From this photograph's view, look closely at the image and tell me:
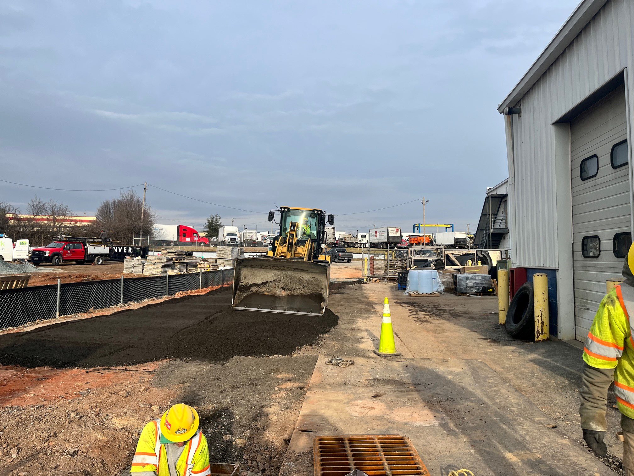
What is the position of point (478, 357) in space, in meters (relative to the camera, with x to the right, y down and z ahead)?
(2.86, 2.11, 7.69)

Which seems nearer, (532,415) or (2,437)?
(2,437)

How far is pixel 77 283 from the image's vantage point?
37.6ft

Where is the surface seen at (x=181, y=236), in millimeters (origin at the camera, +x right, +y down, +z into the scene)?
(-20942, -170, 67125)

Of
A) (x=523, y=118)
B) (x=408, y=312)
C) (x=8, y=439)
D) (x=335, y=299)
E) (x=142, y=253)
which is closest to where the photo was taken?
(x=8, y=439)

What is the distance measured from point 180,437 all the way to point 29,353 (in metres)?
5.89

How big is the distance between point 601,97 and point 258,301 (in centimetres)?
880

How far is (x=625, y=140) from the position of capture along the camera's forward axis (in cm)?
686

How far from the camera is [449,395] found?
17.5 feet

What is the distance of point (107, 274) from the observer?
2741 cm

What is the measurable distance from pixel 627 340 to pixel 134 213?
7139 cm

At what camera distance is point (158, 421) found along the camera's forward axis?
2824mm

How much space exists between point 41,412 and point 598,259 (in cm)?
849

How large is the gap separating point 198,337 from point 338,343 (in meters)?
2.74

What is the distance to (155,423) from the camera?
281 cm

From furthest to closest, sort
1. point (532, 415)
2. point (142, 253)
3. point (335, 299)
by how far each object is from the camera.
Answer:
point (142, 253) → point (335, 299) → point (532, 415)

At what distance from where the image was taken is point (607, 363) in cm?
241

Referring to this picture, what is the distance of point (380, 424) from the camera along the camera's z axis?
4453 mm

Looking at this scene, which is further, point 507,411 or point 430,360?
point 430,360

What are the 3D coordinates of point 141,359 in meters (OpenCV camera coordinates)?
(-2.87, 1.99, 7.12)

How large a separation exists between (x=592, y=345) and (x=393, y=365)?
182 inches

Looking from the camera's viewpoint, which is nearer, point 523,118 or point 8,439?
point 8,439

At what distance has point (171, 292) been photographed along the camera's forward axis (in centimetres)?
1662
